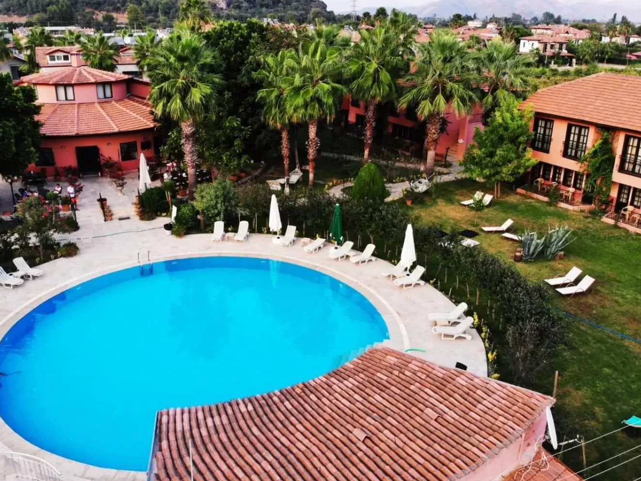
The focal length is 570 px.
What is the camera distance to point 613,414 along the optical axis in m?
15.5

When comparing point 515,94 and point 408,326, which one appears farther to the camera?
point 515,94

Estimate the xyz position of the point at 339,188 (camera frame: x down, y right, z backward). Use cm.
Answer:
(-311, 115, -3389)

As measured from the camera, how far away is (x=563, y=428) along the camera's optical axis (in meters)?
14.5

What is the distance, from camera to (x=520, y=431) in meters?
10.2

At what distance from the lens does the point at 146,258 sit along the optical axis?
974 inches

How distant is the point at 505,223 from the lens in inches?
1114

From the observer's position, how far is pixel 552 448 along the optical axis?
46.7ft

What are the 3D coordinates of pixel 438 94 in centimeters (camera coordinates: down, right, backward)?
(-818, 662, -3211)

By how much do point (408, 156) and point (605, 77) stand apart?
1293 cm

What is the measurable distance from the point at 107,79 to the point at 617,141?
30575mm

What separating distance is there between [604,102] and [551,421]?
22.9 m

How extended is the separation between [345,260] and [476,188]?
13.7 m

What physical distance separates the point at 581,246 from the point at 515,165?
663 cm

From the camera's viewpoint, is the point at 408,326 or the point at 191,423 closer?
the point at 191,423

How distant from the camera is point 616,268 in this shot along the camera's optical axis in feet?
79.6

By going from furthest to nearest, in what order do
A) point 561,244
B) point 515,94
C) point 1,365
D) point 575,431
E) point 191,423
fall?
point 515,94 > point 561,244 > point 1,365 > point 575,431 > point 191,423

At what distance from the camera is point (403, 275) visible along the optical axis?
22.7 metres

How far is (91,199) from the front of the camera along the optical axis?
3180 centimetres

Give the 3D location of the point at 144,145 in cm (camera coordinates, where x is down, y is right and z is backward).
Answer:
(-630, -1166, -3733)

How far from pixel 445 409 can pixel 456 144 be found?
3354 centimetres

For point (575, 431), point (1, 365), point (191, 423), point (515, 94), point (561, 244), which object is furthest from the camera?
point (515, 94)

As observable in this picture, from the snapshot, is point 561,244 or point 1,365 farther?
point 561,244
